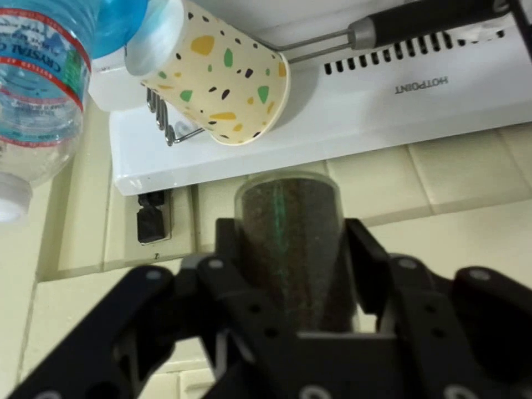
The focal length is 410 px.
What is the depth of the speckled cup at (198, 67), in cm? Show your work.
Physical span ≈ 12.2 cm
Edge pixels: (138, 32), (279, 115)
Span in the image = √((279 - 138)² + (115 - 32)²) = 164 px
Distance from the camera = focal length · physical span / span in the image = 410 · 12.2 / 164 = 30.5 cm
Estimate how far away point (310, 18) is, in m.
0.336
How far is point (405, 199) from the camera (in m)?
0.386
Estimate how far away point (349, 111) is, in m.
0.379
